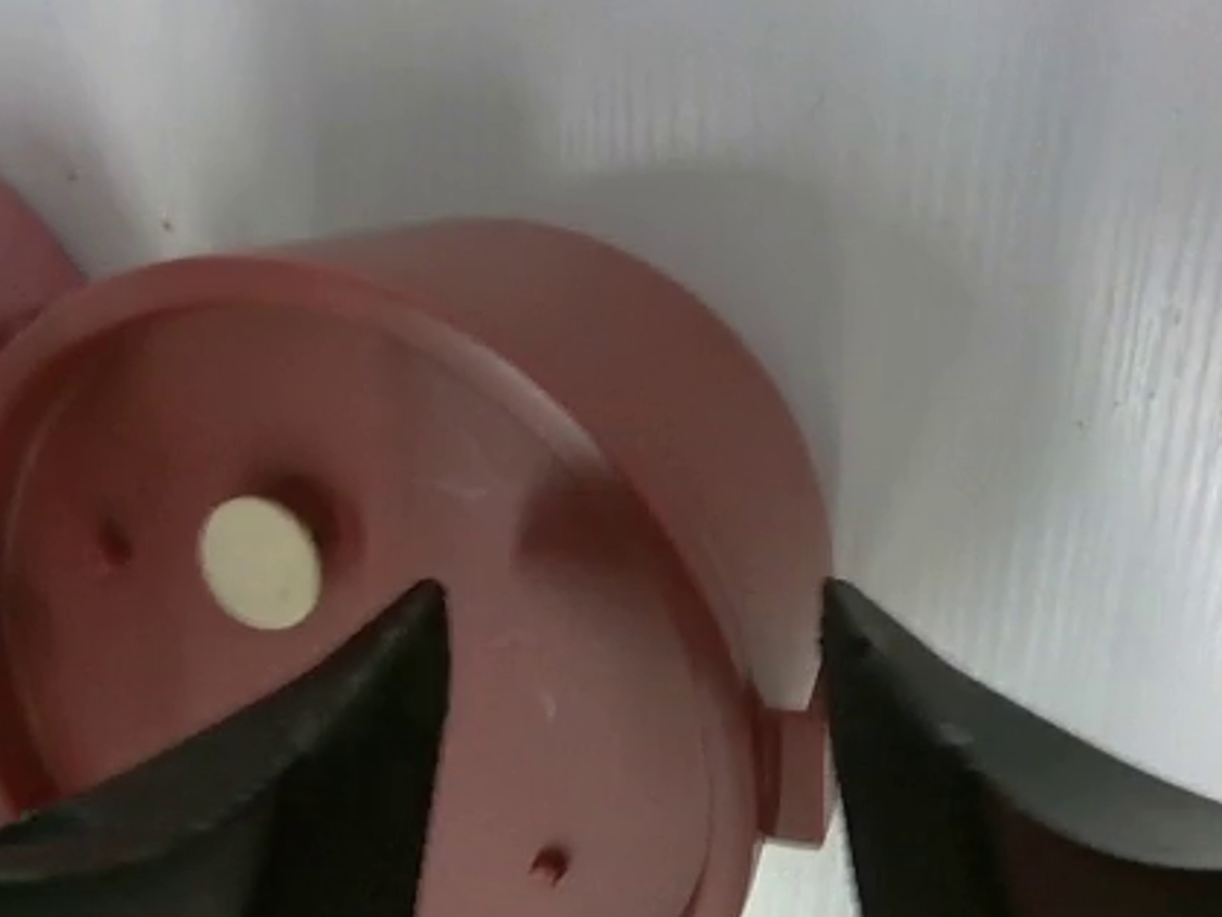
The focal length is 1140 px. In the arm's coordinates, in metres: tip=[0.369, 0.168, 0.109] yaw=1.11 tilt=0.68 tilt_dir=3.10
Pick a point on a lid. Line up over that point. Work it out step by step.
Lid: at (219, 455)
Going straight down, the gripper lands at: (642, 594)
Offset right in the image: about -0.067 m
Offset up in the image: about 0.015 m
Image right, in the arm's axes = (cos(yaw), sin(yaw)) = (cos(1.11), sin(1.11)) = (0.445, 0.896)
Image up, in the arm's axes = (-sin(yaw), cos(yaw)) = (-0.896, 0.445)
Move = offset right * image right + offset up * image up = -0.067 * (0.445, 0.896) + 0.015 * (-0.896, 0.445) = (-0.043, -0.053) m
Target = tip + move = (0.369, 0.168) + (-0.043, -0.053) = (0.326, 0.115) m
Distance to move = sqrt((-0.043)^2 + (-0.053)^2) = 0.068 m
Already lined up (within 0.02 m)? 0.068 >= 0.02, so no
